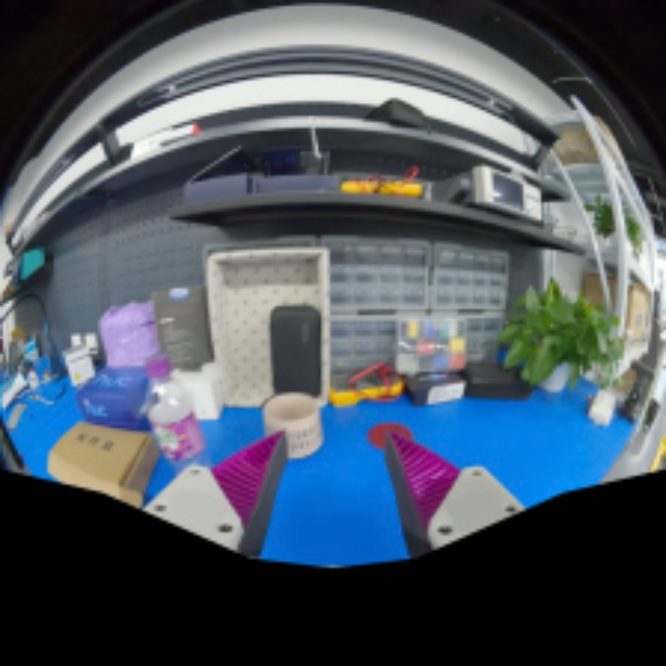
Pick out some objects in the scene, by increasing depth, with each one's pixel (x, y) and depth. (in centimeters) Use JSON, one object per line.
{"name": "plastic bottle", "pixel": [179, 435], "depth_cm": 23.3}
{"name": "beige cup", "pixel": [295, 414], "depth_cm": 47.3}
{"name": "red round coaster", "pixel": [379, 435], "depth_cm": 47.6}
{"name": "purple bag", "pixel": [129, 334], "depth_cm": 50.8}
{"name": "dark gray box", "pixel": [179, 313], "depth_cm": 53.1}
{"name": "black case", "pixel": [295, 331], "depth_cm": 53.3}
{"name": "black case", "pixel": [483, 379], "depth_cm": 55.4}
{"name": "clear plastic organizer", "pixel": [367, 275], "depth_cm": 61.2}
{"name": "clear plastic organizer", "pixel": [426, 346], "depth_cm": 61.8}
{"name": "clear plastic organizer", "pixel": [465, 277], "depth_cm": 63.6}
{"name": "clear plastic organizer", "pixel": [355, 343], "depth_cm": 65.8}

